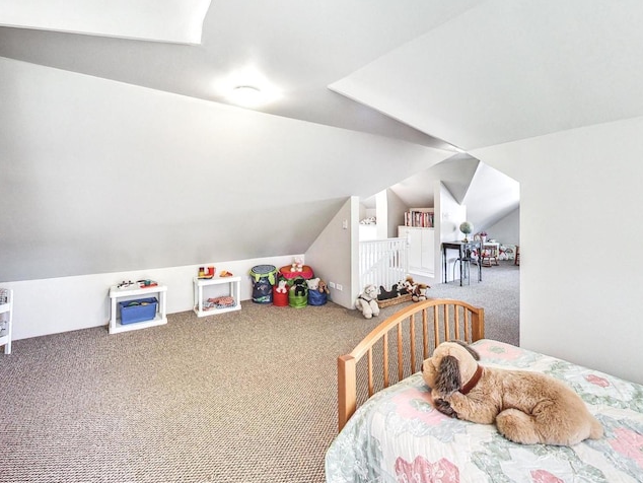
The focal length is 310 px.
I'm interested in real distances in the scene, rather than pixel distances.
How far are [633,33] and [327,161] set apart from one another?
8.14 ft

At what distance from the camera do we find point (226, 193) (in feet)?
11.1

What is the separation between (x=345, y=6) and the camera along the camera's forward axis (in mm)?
1333

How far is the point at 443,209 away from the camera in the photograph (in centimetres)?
586

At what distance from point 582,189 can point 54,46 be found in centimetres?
321

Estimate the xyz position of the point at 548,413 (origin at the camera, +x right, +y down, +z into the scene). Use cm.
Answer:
(86, 65, 119)

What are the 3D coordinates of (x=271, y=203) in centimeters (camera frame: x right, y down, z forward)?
(-62, -47, 386)

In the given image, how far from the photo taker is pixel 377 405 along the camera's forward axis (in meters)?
1.39

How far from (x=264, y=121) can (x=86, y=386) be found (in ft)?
8.63

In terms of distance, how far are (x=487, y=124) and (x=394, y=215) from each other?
15.2ft

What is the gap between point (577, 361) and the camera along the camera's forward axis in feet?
6.91

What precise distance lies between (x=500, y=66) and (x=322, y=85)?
1.06 m

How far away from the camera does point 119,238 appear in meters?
3.44

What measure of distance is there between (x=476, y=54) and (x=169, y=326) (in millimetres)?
4032

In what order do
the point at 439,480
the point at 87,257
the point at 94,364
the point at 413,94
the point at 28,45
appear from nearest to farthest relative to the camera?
1. the point at 439,480
2. the point at 28,45
3. the point at 413,94
4. the point at 94,364
5. the point at 87,257

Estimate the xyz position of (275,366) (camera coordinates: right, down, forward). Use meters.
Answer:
(-0.42, 1.14, 2.85)

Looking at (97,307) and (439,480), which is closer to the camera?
(439,480)

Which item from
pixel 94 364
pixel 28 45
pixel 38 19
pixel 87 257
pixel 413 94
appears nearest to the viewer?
pixel 38 19

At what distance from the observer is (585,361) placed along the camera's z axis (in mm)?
2068

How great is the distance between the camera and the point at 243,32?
1513 mm

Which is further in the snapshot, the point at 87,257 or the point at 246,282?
the point at 246,282

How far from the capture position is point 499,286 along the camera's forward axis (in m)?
5.66

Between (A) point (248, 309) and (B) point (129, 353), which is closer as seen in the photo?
(B) point (129, 353)
